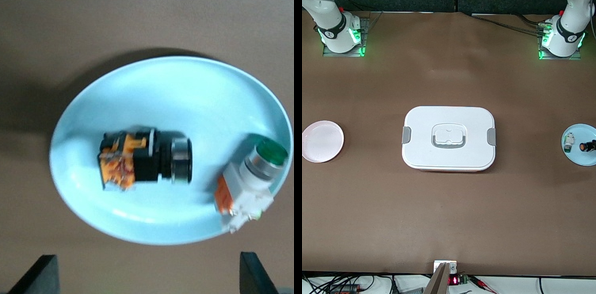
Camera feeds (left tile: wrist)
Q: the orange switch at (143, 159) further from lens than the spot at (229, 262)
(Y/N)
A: N.
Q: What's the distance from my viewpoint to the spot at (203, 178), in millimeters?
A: The depth is 267 mm.
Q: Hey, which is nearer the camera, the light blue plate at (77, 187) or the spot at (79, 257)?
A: It's the light blue plate at (77, 187).
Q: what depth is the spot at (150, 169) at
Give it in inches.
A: 8.7 in.
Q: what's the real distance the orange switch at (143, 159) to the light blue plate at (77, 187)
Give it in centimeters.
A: About 7.5 cm, straight-line.
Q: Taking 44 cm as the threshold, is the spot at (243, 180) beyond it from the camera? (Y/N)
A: N.
